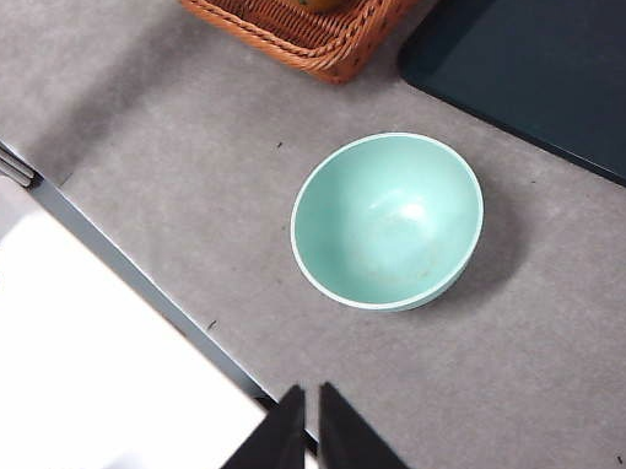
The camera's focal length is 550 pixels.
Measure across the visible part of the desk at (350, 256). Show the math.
True span: about 24.6 cm
Edges: (264, 385), (451, 108)
Apparent span = sqrt((451 - 264)^2 + (385 - 108)^2) = 334 px
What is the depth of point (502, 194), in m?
0.38
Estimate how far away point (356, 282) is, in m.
0.37
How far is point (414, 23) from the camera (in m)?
0.46
